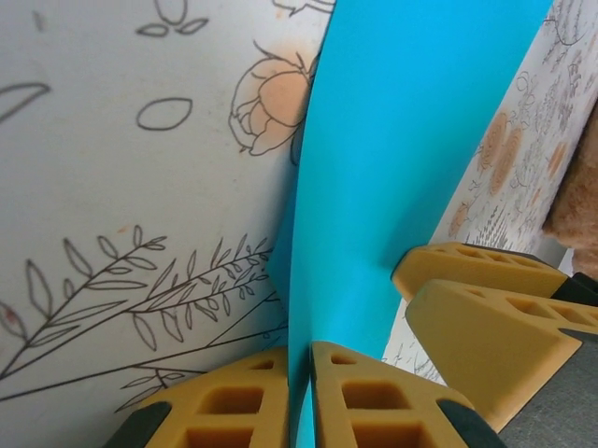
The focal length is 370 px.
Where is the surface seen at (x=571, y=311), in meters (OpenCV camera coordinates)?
(0.081, 0.026, 0.107)

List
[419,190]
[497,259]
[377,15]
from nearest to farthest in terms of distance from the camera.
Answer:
[377,15], [419,190], [497,259]

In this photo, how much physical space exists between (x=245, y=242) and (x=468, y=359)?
0.073 metres

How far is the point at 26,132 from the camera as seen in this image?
4.0cm

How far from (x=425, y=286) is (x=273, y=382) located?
6.2 cm

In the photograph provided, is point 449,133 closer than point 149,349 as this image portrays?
No

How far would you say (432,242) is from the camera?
160mm

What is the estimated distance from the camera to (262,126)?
0.212 ft

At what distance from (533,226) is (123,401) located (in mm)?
467

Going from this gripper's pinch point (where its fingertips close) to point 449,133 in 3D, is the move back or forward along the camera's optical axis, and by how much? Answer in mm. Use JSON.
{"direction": "forward", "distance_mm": 33}

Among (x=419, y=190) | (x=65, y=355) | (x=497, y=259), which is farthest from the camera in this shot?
(x=497, y=259)

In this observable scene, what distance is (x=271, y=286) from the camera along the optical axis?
85mm

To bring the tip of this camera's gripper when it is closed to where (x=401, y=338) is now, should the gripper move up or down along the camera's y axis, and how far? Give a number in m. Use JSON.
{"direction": "down", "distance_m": 0.022}

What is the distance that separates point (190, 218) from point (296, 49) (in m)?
0.034

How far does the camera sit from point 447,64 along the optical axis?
106 millimetres

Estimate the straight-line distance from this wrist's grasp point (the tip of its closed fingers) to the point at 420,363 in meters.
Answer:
0.179

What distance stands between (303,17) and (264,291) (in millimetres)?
56

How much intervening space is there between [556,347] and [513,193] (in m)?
0.197

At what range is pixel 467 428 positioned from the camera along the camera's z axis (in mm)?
55

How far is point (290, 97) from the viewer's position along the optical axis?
0.067m

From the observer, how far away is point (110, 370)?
60 millimetres

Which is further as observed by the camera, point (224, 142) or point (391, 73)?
point (391, 73)

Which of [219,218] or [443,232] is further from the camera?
[443,232]

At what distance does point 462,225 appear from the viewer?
0.620 feet

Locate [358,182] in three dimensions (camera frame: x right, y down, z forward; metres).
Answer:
(0.016, -0.011, 0.093)

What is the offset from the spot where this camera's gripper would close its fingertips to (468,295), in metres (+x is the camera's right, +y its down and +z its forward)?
(0.048, -0.014, 0.011)

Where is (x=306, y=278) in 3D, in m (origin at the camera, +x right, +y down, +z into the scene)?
(0.003, 0.013, 0.087)
